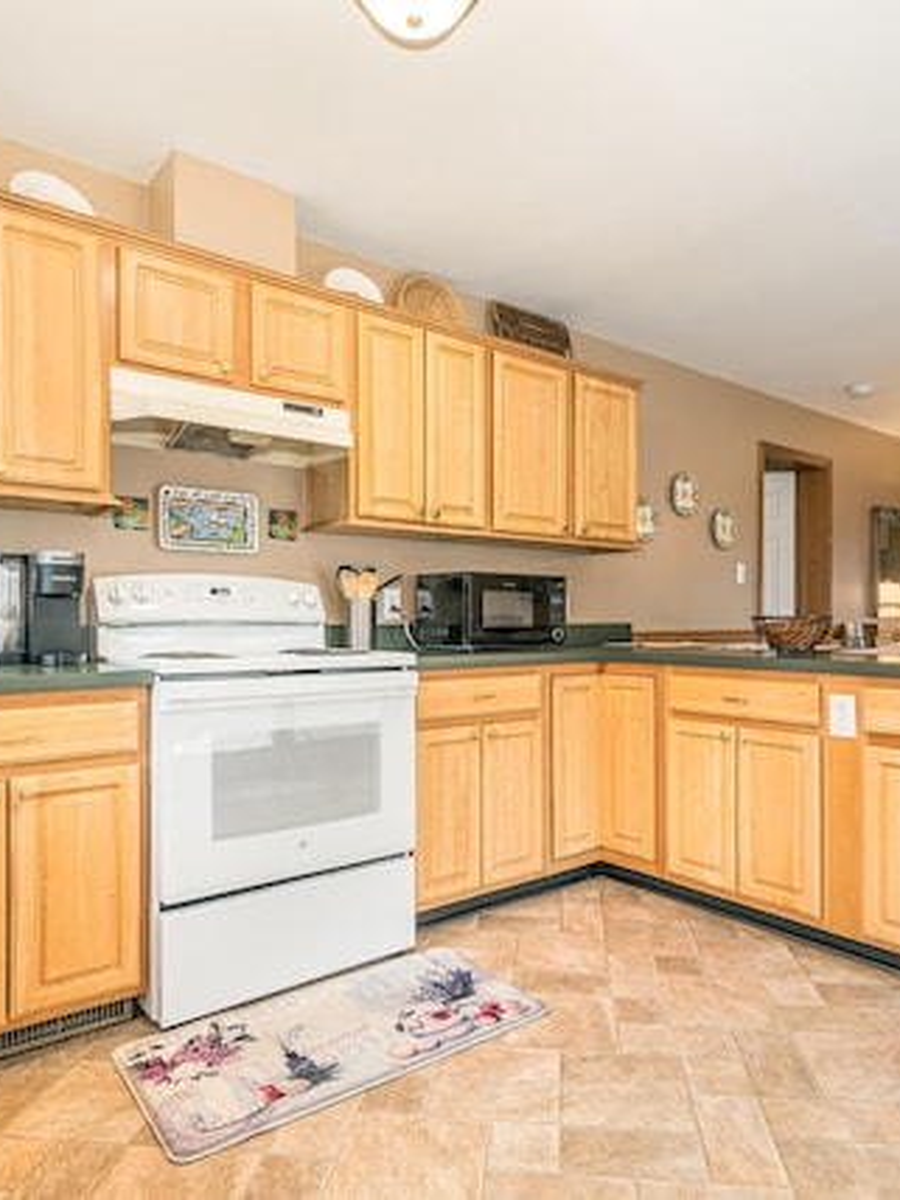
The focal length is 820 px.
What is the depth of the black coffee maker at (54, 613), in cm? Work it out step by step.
Opposite edges: (55, 550), (55, 663)
Real span ≈ 32.6 cm
Apparent span = 663 - 550 = 113 px
Depth = focal length * real span / apparent span = 820 * 32.6 / 113 = 236.6 cm
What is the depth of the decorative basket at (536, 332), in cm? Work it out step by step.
Opposite edges: (488, 315), (572, 342)
Real span ≈ 39.8 cm
Apparent span = sqrt((572 - 488)^2 + (342 - 315)^2) = 88 px
Depth = focal length * real span / apparent span = 820 * 39.8 / 88 = 370.9 cm
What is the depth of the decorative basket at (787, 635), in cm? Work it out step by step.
Opposite edges: (753, 627), (832, 626)
Real span ≈ 27.5 cm
Apparent span = sqrt((832 - 753)^2 + (627 - 626)^2) = 79 px
Depth = focal length * real span / apparent span = 820 * 27.5 / 79 = 285.4 cm
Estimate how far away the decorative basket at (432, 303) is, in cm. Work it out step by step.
Opposite edges: (393, 291), (465, 316)
Real span ≈ 31.5 cm
Apparent span = sqrt((465 - 393)^2 + (316 - 291)^2) = 76 px
Depth = focal length * real span / apparent span = 820 * 31.5 / 76 = 339.9 cm
